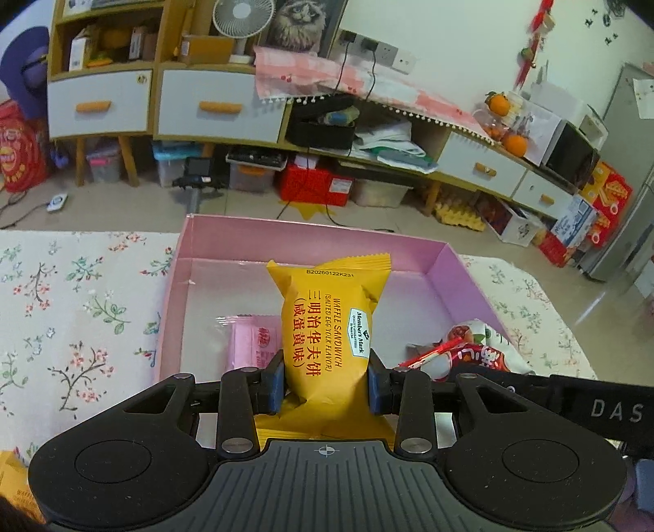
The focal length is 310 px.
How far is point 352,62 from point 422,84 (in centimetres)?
32.3

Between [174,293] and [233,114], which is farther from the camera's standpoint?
[233,114]

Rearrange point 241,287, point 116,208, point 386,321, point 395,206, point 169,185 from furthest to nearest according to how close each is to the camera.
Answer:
point 395,206, point 169,185, point 116,208, point 386,321, point 241,287

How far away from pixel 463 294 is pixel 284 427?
0.221m

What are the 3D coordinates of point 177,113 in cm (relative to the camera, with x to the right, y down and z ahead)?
(-41.6, -46.7, 67.5)

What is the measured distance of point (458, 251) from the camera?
1081mm

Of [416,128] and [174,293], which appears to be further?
[416,128]

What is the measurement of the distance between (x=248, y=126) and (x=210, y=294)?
2.344 ft

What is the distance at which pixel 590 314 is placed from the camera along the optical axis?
3.806 feet

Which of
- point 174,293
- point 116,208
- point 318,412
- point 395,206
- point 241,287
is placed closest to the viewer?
point 318,412

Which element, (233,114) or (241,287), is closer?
(241,287)

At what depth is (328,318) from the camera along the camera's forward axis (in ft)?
0.428

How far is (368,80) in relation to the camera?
0.765m

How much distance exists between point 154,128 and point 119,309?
29.49 inches

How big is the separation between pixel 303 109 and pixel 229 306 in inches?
29.00

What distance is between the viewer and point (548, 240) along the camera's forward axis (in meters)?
1.358

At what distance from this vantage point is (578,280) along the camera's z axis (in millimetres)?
1366

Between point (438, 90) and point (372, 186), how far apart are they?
55.2 cm

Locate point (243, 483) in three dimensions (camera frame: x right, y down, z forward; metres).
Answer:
(-0.016, 0.039, 0.048)

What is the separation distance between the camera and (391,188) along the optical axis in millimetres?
1061

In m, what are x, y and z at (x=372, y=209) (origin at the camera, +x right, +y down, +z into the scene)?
(0.160, -0.266, 1.086)

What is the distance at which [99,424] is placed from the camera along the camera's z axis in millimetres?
56

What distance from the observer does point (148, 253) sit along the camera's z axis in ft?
0.780
